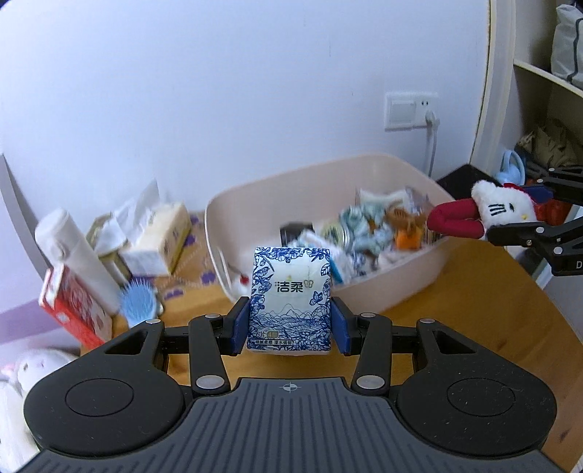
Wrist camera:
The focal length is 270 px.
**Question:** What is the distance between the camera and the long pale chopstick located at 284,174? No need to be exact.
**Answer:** I'd need a view that shows the long pale chopstick, and this one doesn't.

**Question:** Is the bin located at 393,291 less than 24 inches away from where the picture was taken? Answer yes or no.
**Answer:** yes

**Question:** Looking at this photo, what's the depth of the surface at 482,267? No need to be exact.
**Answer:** 15 inches

